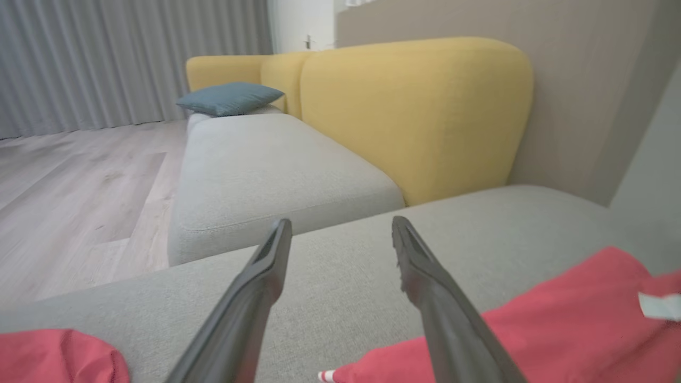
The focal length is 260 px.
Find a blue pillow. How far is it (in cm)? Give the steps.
Pixel: (228, 98)
Endpoints: (176, 104), (283, 94)
Apparent size = √((283 - 176)² + (104 - 94)²) = 107 px
Real size ≈ 64.7 cm
Distance = focal length × real size / apparent size = 260 × 64.7 / 107 = 157.2 cm
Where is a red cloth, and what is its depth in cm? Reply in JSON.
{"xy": [559, 314], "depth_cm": 24.3}
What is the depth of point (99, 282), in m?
0.811
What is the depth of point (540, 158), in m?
0.698
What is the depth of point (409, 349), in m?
0.208
